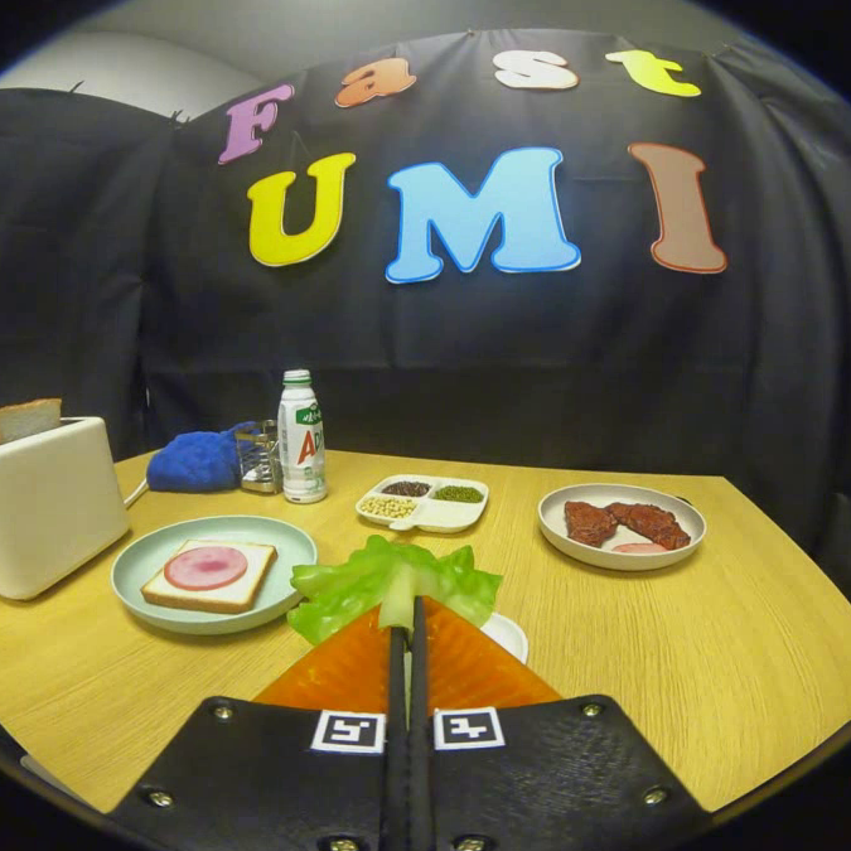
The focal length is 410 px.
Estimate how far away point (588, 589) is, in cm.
33.3
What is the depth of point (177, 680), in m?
0.21
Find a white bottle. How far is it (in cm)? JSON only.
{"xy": [301, 446], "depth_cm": 54.8}
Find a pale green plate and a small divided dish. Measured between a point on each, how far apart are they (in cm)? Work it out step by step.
Pale green plate: pixel (245, 528), depth ~ 44.3 cm
Small divided dish: pixel (441, 516), depth ~ 49.8 cm
Offset in the image plane ~ 23.0 cm
Depth offset = 49.8 - 44.3 = 5.5 cm
Total distance = sqrt(offset in the image plane**2 + depth offset**2) = sqrt(23.0**2 + 5.5**2) = 23.6 cm
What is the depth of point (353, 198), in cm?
71.5
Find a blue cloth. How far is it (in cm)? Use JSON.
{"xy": [194, 463], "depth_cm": 58.8}
